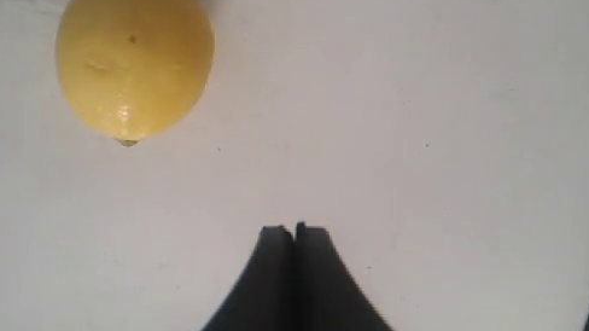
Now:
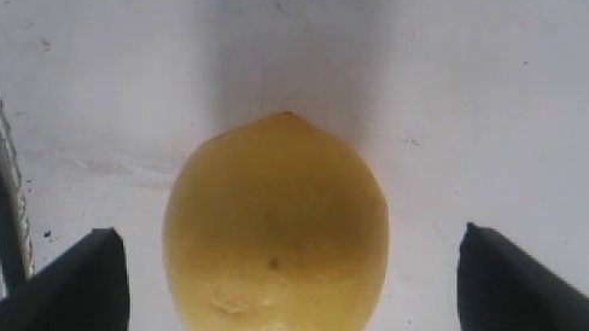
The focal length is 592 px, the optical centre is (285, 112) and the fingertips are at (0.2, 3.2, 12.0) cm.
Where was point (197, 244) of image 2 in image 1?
[83, 23]
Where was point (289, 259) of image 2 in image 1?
[143, 40]
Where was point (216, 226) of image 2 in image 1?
[99, 12]
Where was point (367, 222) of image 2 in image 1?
[200, 40]
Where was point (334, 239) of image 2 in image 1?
[177, 36]
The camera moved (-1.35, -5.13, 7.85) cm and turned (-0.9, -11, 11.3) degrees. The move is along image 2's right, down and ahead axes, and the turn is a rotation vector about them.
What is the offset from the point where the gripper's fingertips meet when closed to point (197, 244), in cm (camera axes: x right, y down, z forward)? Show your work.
Same point in image 1: (83, 23)
Lens distortion: small
Without the rotation = (83, 23) rotated by (0.9, 11, -11.3) degrees = (189, 47)
Shift in y = 47 − 244 = -197 px
Pixels from centre = 47 − 112 = -65 px
Depth = (focal length × move down − pixels from centre × move ahead) / shift = (592 × (-5.13) − (-65) × 7.85) / (-197) = (-3036.96 − (-510.25)) / (-197) = -2526.71 / (-197) = 12.8 cm
Right of the camera = (x − centre x) × depth / focal length = (197 − 285) × 12.8 / 592 = -1.9 cm
Down from the camera = (y − centre y) × depth / focal length = (244 − 112) × 12.8 / 592 = 2.9 cm
Offset = (right, down, depth) − fingertips = (-1.9, 2.9, 12.8) − (0.2, 3.2, 12.0) = (-2.1, -0.3, 0.8) cm
Between the fingers? maybe
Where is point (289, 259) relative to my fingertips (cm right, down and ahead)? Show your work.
Same point in image 1: (143, 40)
Lens distortion: small
Without the rotation = (143, 40) rotated by (0.9, 11, -11.3) degrees = (247, 50)
Shift in y = 50 − 259 = -209 px
Pixels from centre = 50 − 112 = -62 px
Depth = (focal length × move down − pixels from centre × move ahead) / shift = (592 × (-5.13) − (-62) × 7.85) / (-209) = (-3036.96 − (-486.7)) / (-209) = -2550.26 / (-209) = 12.2 cm
Right of the camera = (x − centre x) × depth / focal length = (289 − 285) × 12.2 / 592 = 0.1 cm
Down from the camera = (y − centre y) × depth / focal length = (259 − 112) × 12.2 / 592 = 3.0 cm
Offset = (right, down, depth) − fingertips = (0.1, 3.0, 12.2) − (0.2, 3.2, 12.0) = (-0.1, -0.2, 0.2) cm
Between the fingers? yes
